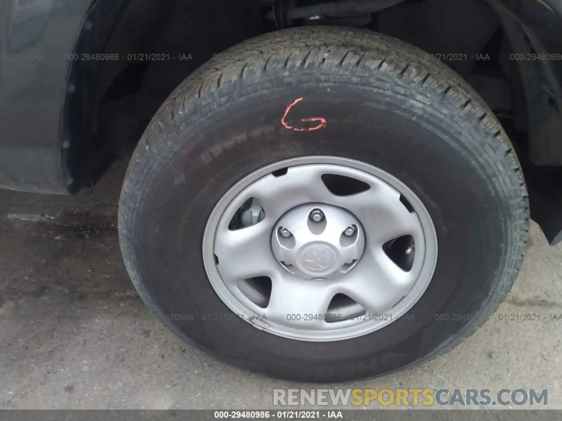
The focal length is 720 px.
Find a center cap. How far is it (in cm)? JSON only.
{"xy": [317, 240], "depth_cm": 137.8}
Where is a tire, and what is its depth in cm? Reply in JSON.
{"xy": [361, 128], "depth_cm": 126.0}
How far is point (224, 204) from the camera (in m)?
1.337
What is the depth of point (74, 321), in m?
1.675
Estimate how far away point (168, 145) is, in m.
1.304
